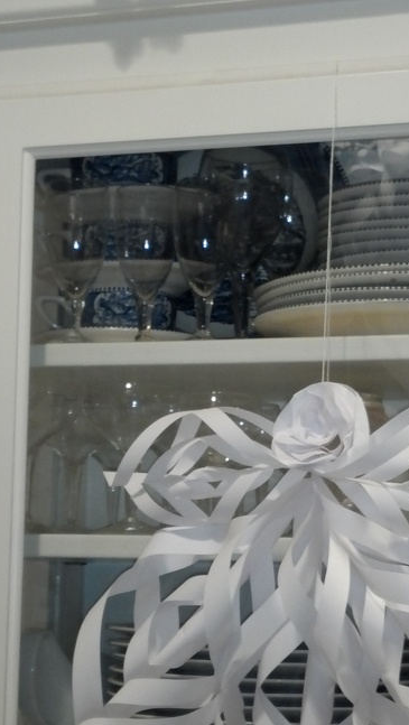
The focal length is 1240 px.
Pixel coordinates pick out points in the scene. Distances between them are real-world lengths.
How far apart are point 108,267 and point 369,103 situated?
0.84ft

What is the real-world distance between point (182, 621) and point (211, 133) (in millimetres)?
396

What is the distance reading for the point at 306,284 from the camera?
39.2 inches

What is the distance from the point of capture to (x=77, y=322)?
106cm

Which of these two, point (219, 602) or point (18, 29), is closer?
point (219, 602)

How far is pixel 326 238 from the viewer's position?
1.00 m

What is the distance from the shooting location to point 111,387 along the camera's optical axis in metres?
1.04

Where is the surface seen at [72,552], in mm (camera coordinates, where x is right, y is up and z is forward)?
(-109, -157, 1019)

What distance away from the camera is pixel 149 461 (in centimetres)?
102

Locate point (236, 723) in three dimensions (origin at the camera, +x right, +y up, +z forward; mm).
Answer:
(24, -271, 915)

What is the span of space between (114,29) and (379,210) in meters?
0.28

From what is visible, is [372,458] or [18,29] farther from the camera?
[18,29]

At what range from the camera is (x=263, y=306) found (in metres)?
1.01

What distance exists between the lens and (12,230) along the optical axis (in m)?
1.07

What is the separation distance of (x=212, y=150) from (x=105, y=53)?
13cm

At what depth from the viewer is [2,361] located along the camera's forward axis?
1.05 m

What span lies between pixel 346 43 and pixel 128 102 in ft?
0.61

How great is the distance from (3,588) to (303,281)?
350 millimetres

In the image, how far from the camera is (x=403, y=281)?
0.97 m

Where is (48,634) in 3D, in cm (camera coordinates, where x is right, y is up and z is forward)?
(-13, -22, 101)
